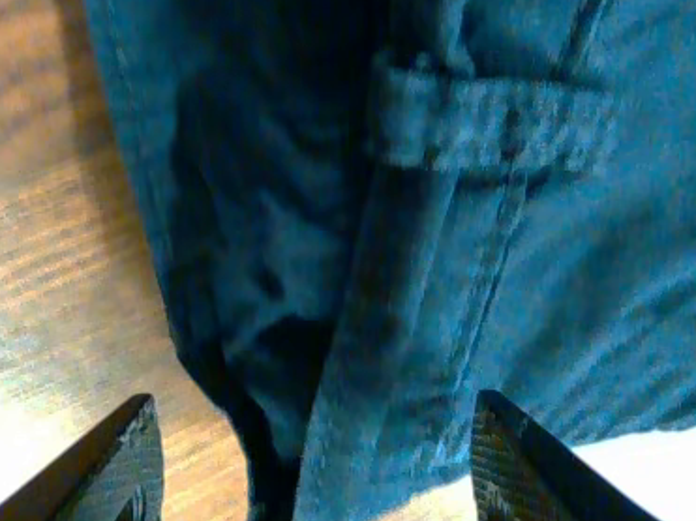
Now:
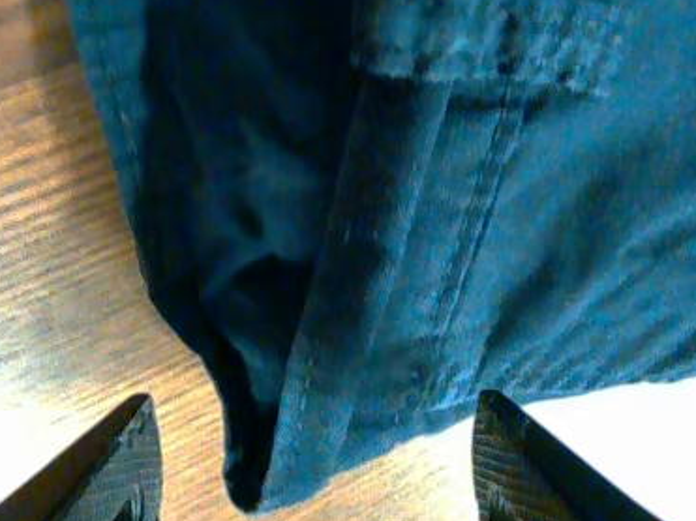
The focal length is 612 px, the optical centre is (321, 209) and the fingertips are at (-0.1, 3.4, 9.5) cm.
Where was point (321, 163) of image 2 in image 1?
[339, 230]
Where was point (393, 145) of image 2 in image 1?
[405, 224]
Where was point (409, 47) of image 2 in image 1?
[419, 139]
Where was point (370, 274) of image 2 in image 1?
[385, 334]
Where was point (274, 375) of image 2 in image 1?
[296, 431]
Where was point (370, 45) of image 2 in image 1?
[383, 138]
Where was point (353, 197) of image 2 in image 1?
[369, 271]
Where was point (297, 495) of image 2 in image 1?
out of view
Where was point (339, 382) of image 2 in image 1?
[359, 426]
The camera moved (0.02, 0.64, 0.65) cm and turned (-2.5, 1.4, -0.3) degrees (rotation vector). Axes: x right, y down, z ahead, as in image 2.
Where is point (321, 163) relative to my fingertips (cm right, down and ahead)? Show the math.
In image 1: (339, 230)
Lens distortion: small
Corrected for the turn = (339, 230) rotated by (2.5, -1.4, 0.3) degrees = (324, 203)
Disparity in y = 203 - 163 = 40 px
Pixels from centre = 203 - 209 = -6 px
Depth = (focal length * move down - pixels from centre * move ahead) / disparity = (612 * 0.64 - (-6) * 0.65) / 40 = (391.68 - (-3.9)) / 40 = 395.58 / 40 = 9.9 cm
Right of the camera = (x - centre x) * depth / focal length = (321 - 321) * 9.9 / 612 = 0.0 cm
Down from the camera = (y - centre y) * depth / focal length = (163 - 209) * 9.9 / 612 = -0.7 cm
Offset = (right, down, depth) - fingertips = (0.0, -0.7, 9.9) - (-0.1, 3.4, 9.5) = (0.1, -4.1, 0.4) cm
Between the fingers? no
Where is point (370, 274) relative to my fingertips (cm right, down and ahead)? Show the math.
In image 1: (385, 334)
Lens distortion: small
Corrected for the turn = (385, 334) rotated by (2.5, -1.4, 0.3) degrees = (369, 306)
Disparity in y = 306 - 274 = 32 px
Pixels from centre = 306 - 209 = 97 px
Depth = (focal length * move down - pixels from centre * move ahead) / disparity = (612 * 0.64 - 97 * 0.65) / 32 = (391.68 - 63.05) / 32 = 328.63 / 32 = 10.3 cm
Right of the camera = (x - centre x) * depth / focal length = (370 - 321) * 10.3 / 612 = 0.8 cm
Down from the camera = (y - centre y) * depth / focal length = (274 - 209) * 10.3 / 612 = 1.1 cm
Offset = (right, down, depth) - fingertips = (0.8, 1.1, 10.3) - (-0.1, 3.4, 9.5) = (0.9, -2.3, 0.8) cm
Between the fingers? no
